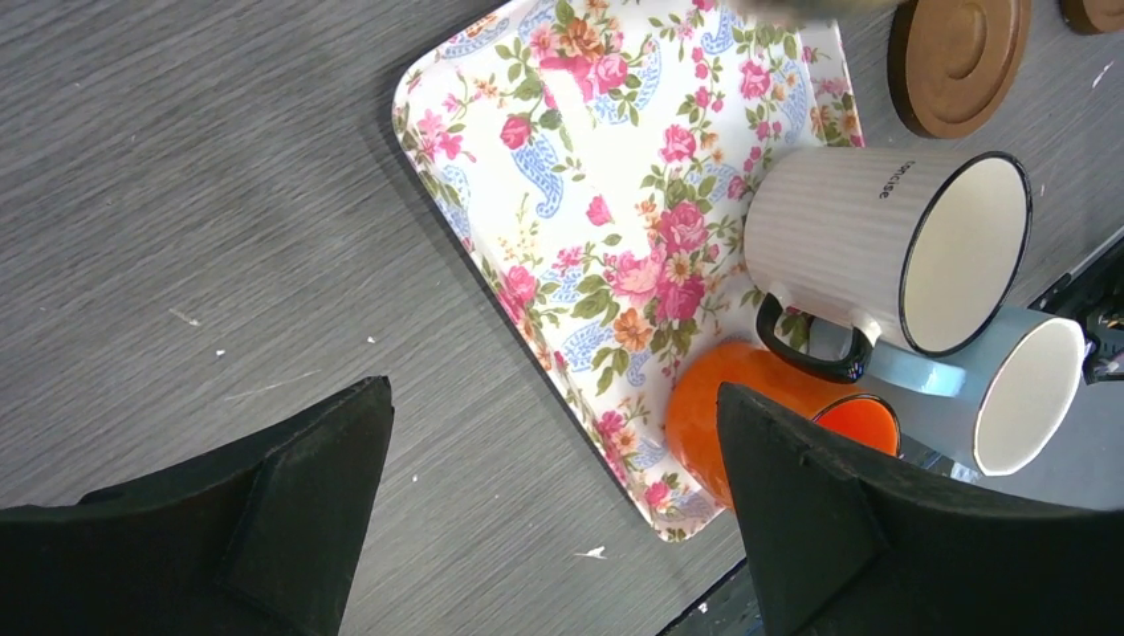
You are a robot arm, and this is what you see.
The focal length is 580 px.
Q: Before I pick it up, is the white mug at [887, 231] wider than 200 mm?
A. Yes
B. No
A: B. No
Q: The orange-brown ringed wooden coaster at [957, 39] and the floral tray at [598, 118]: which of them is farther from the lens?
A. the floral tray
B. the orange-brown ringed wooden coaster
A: B. the orange-brown ringed wooden coaster
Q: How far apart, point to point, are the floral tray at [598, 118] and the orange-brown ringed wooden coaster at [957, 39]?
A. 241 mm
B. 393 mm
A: A. 241 mm
